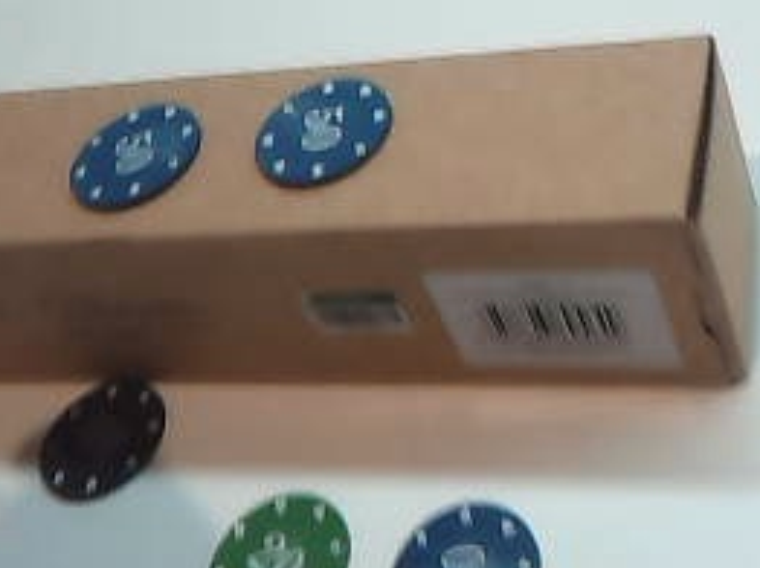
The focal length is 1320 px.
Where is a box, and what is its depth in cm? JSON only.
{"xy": [549, 221], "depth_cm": 31.1}
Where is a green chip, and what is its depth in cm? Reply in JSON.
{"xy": [285, 554], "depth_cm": 34.7}
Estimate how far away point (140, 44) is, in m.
0.537
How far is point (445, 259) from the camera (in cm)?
32.8
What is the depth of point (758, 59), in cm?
42.6
